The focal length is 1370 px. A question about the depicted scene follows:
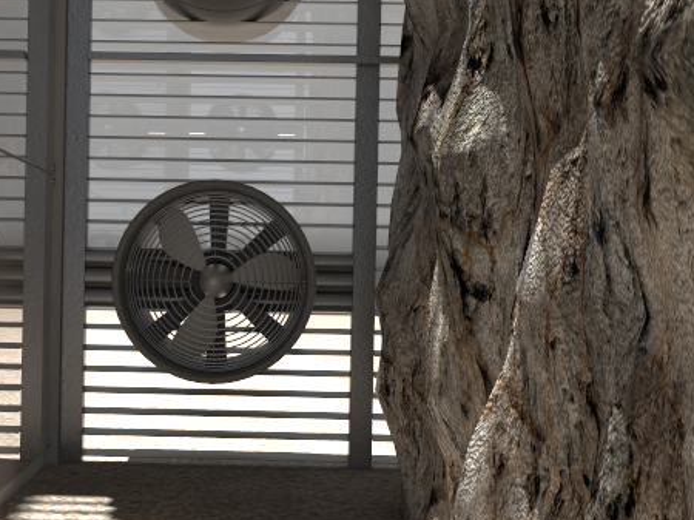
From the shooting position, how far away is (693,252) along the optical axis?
3.61 m

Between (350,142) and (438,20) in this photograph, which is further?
(350,142)

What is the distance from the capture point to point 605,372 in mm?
4603

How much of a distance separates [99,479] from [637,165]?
784cm

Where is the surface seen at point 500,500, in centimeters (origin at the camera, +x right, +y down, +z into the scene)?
(61, 96, 553)

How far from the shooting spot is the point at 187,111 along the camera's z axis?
1213 cm

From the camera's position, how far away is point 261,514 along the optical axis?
9.69m

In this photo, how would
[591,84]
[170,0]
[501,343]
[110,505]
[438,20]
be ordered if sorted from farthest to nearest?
[170,0] > [110,505] > [438,20] > [501,343] > [591,84]

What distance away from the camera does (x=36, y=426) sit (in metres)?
11.0

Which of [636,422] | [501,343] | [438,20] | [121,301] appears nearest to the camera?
[636,422]

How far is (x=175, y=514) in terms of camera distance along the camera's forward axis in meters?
9.56

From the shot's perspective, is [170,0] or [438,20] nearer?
[438,20]

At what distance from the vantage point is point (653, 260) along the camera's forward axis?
399cm

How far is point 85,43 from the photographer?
11.9 m

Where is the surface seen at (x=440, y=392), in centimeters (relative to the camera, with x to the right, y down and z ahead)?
(50, 72, 744)

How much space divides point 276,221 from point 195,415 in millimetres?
1847

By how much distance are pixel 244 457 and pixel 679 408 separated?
8.42m

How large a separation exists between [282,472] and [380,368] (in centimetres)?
265

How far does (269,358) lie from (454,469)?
322 cm

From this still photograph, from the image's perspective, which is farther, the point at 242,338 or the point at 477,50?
the point at 242,338

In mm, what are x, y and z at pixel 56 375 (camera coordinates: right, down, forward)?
(-2546, 1015, 11803)

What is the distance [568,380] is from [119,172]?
7.78 metres

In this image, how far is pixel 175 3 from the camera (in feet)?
38.2
